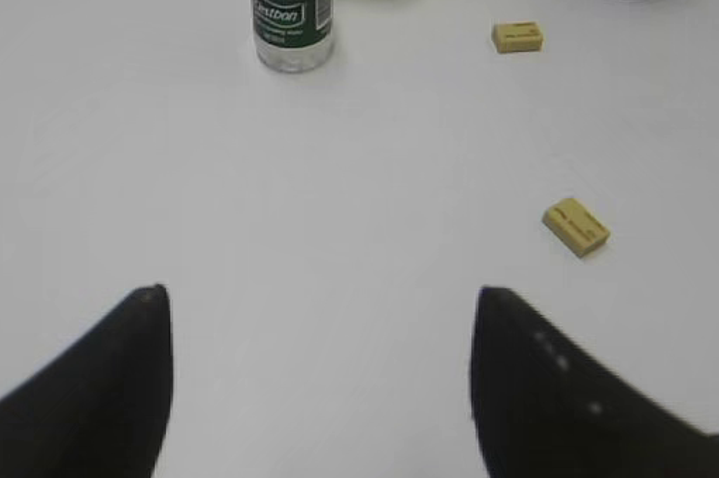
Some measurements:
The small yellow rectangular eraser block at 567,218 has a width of 1.3 inches.
